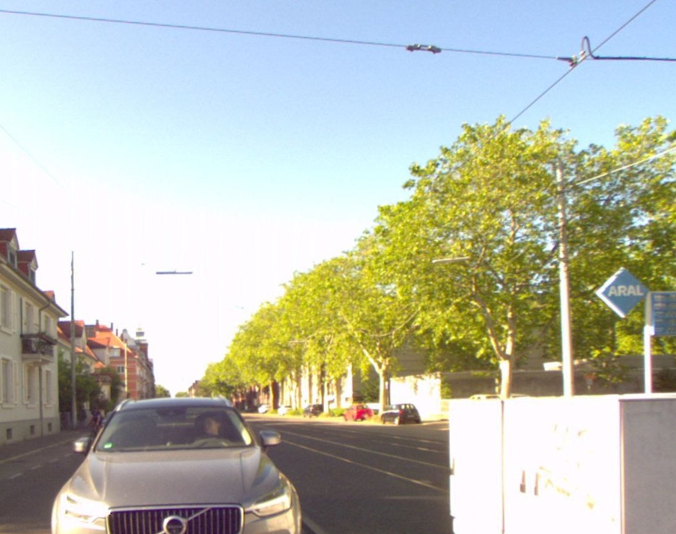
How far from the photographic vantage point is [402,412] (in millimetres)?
41288

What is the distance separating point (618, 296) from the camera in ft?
93.1

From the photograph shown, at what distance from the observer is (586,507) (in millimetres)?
3792

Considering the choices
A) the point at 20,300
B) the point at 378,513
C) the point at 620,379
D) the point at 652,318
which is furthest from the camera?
the point at 620,379

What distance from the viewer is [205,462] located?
4.86 meters

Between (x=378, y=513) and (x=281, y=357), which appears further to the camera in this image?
(x=281, y=357)

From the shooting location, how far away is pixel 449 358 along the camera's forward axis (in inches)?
2822

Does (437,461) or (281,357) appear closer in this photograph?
(437,461)

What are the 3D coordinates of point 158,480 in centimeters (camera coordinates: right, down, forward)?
(-139, 164, 411)

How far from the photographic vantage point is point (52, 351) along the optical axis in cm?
2616

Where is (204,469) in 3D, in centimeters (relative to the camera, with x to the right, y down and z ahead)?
(-109, 167, 449)

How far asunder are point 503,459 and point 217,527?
2.38 metres

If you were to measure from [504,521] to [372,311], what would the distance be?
38.3m

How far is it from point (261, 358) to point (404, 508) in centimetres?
6556

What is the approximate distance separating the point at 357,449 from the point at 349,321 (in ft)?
108

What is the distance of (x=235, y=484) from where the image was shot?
4021 millimetres

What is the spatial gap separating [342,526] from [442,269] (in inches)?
926

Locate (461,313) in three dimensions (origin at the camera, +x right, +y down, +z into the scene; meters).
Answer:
(7.15, 3.11, 39.18)

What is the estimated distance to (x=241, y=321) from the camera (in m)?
78.8

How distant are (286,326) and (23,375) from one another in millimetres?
43601

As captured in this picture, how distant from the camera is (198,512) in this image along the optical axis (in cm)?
351

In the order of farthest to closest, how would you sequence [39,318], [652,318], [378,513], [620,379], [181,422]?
[620,379] → [652,318] → [39,318] → [378,513] → [181,422]
